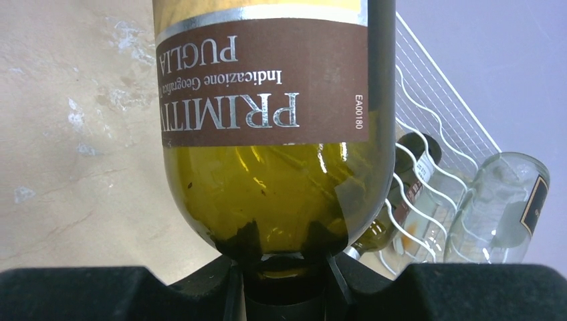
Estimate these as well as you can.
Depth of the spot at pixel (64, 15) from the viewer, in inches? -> 13.4 in
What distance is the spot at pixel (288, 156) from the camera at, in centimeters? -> 7.5 cm
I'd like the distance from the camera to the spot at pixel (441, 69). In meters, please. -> 0.453 m
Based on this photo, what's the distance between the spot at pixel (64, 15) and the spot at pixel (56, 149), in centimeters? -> 16.3 cm
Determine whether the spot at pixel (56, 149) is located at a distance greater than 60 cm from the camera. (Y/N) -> N
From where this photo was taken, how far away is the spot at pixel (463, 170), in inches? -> 17.5 in
